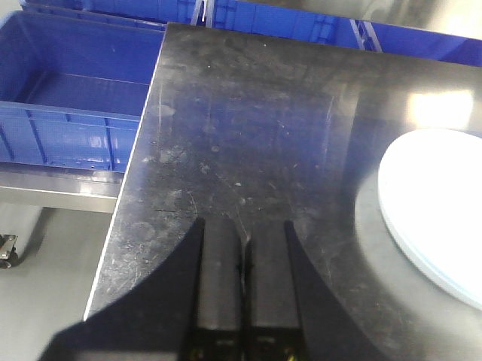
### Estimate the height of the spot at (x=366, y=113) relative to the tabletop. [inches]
about 0.0 inches

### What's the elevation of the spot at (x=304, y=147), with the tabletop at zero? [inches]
about 0.0 inches

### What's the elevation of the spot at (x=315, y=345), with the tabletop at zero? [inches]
about 6.9 inches

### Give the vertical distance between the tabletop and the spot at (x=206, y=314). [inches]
about 6.4 inches

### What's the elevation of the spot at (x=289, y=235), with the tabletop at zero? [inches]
about 6.1 inches

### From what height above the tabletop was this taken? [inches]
about 9.6 inches

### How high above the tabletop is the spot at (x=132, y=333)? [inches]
about 6.9 inches

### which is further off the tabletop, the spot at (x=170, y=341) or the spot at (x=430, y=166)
the spot at (x=170, y=341)

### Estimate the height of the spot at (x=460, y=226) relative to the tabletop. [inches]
about 1.1 inches

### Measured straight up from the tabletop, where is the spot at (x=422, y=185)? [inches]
about 1.2 inches

